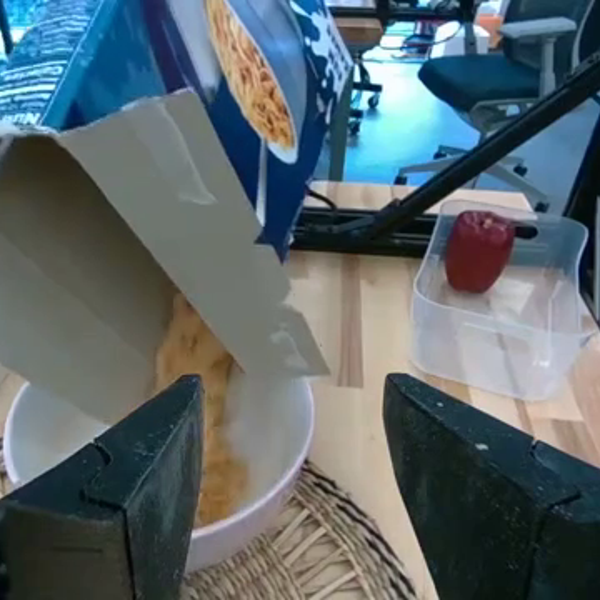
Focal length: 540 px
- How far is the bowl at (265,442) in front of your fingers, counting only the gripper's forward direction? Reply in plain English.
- The along-axis distance from the fingertips to the bowl at (265,442) works out to 22.1 centimetres.
